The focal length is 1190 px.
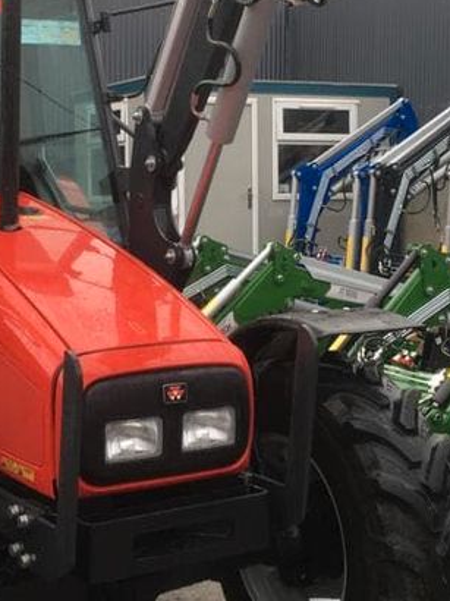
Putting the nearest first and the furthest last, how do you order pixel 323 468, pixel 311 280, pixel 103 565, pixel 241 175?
1. pixel 103 565
2. pixel 323 468
3. pixel 311 280
4. pixel 241 175

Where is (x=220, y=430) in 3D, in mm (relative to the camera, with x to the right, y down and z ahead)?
(-12, 303, 2828)

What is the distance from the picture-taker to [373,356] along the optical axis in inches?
231

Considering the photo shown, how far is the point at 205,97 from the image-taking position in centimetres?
371

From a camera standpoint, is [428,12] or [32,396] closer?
[32,396]

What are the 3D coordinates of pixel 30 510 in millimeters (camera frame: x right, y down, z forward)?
(-442, 475, 2702)

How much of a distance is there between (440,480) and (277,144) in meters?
10.8

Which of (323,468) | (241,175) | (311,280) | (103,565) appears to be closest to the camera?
(103,565)

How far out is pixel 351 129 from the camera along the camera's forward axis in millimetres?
14328

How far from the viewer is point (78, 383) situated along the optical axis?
2571 mm

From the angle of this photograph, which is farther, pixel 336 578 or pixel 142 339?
pixel 336 578

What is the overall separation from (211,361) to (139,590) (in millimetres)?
584

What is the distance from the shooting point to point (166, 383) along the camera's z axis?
272 cm

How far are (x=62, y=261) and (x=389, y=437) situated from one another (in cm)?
98

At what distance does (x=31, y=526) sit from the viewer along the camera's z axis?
2.67 m

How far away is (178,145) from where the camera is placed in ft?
12.1

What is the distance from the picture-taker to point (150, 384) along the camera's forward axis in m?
2.70

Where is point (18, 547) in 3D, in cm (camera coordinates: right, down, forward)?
(-47, 56, 272)

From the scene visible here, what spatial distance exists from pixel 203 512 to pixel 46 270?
0.73 meters

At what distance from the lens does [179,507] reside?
9.11ft

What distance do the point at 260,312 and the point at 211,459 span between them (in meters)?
2.97

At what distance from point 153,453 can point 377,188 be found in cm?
656
